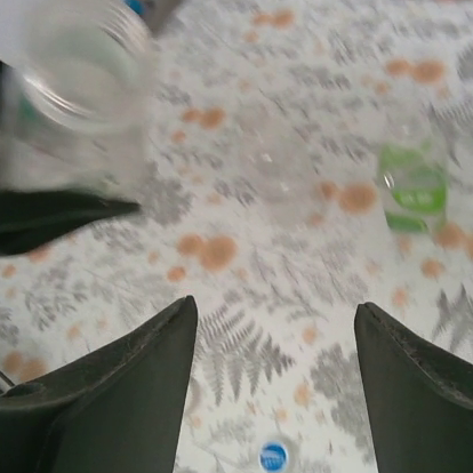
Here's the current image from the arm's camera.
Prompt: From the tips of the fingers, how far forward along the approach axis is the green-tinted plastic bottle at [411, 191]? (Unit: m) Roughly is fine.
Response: Estimated 0.20 m.

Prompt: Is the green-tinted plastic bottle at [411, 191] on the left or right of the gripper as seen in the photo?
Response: Right, as far as I can tell.

